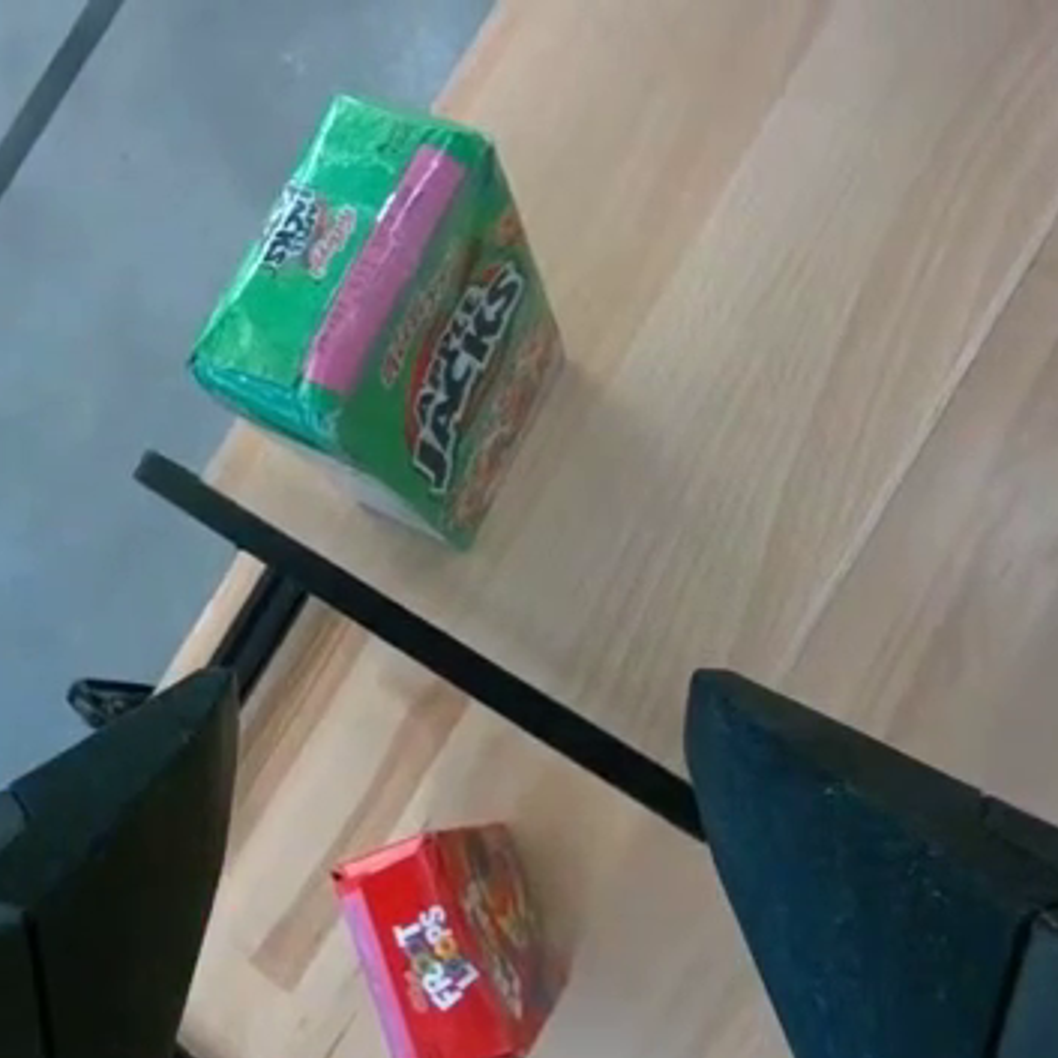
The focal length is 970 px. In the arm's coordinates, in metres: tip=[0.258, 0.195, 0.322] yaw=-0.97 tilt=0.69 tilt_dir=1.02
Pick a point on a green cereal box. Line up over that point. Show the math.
Green cereal box: pixel (376, 346)
Going straight down, the gripper lands at: (621, 772)
Offset right in the picture: about -0.035 m
Offset up in the picture: about 0.082 m
Picture right, in the arm's axes = (cos(yaw), sin(yaw)) = (cos(-0.97), sin(-0.97)) = (0.565, -0.825)
Picture up, in the arm's axes = (-sin(yaw), cos(yaw)) = (0.825, 0.565)
Move = offset right * picture right + offset up * picture up = -0.035 * (0.565, -0.825) + 0.082 * (0.825, 0.565) = (0.048, 0.075) m
New position = tip + move = (0.258, 0.195) + (0.048, 0.075) = (0.306, 0.270) m
Distance to move = sqrt(0.048^2 + 0.075^2) = 0.089 m
Already lined up (within 0.02 m)? 0.089 >= 0.02, so no
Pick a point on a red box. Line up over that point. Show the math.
Red box: pixel (463, 972)
Going straight down, the gripper lands at: (621, 772)
Offset right in the picture: about -0.059 m
Offset up in the picture: about -0.058 m
Picture right, in the arm's axes = (cos(yaw), sin(yaw)) = (cos(-0.97), sin(-0.97)) = (0.565, -0.825)
Picture up, in the arm's axes = (-sin(yaw), cos(yaw)) = (0.825, 0.565)
Move = offset right * picture right + offset up * picture up = -0.059 * (0.565, -0.825) + (-0.058) * (0.825, 0.565) = (-0.081, 0.016) m
New position = tip + move = (0.258, 0.195) + (-0.081, 0.016) = (0.177, 0.211) m
Distance to move = sqrt((-0.081)^2 + 0.016^2) = 0.083 m
Already lined up (within 0.02 m)? 0.083 >= 0.02, so no
